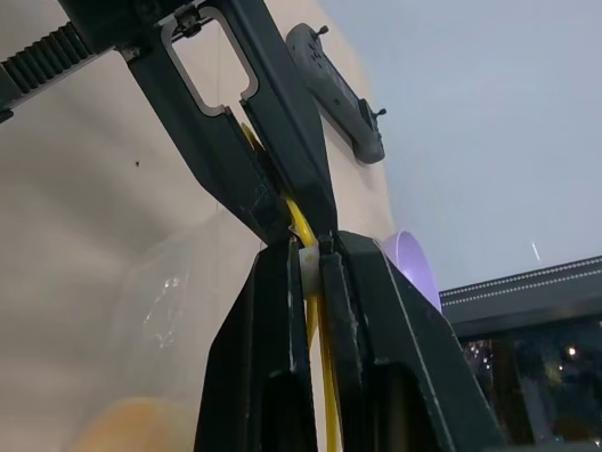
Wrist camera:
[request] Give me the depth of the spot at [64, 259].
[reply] That's 0.201 meters.
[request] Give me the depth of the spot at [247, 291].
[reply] That's 0.076 meters.
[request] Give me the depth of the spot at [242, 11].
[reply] That's 0.098 meters.
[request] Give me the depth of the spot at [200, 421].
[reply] That's 0.061 meters.
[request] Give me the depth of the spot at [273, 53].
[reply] That's 0.105 meters.
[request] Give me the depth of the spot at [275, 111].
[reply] That's 0.107 meters.
